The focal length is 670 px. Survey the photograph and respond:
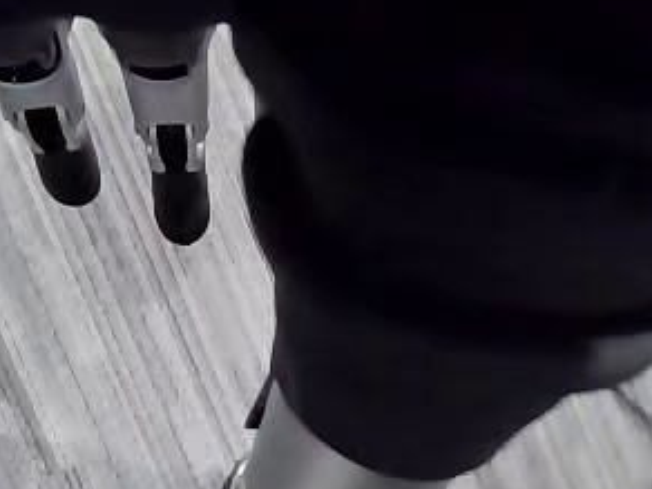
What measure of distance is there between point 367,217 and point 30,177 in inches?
23.71

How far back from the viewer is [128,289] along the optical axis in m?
0.620

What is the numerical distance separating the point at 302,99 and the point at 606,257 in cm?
3.2

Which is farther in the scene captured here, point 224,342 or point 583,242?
point 224,342

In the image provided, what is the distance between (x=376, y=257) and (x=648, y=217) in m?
0.025

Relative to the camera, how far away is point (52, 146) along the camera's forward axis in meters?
0.166

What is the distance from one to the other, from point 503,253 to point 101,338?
58.1cm

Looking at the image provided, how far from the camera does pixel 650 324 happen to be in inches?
2.98

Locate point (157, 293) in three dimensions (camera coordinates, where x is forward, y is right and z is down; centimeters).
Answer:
(63.2, -16.1, 4.8)

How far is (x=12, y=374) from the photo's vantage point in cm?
55.3

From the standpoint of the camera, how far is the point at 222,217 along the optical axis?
0.683 meters

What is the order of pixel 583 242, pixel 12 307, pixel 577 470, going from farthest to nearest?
pixel 577 470 → pixel 12 307 → pixel 583 242

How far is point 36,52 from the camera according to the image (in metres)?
0.124

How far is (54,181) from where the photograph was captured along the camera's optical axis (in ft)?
0.605

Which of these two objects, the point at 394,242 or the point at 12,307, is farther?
the point at 12,307

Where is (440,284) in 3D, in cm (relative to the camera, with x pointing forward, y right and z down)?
(7.2, 1.2, 0.4)

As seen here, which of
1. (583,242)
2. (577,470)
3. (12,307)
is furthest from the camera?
(577,470)

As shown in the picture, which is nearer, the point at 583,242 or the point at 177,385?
the point at 583,242

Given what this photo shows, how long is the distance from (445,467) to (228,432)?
0.554 meters

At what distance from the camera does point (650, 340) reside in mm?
78

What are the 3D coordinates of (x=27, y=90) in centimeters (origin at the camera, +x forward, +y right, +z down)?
(14.3, -6.3, -3.2)

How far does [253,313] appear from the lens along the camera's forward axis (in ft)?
2.209

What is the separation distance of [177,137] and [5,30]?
2.49 inches
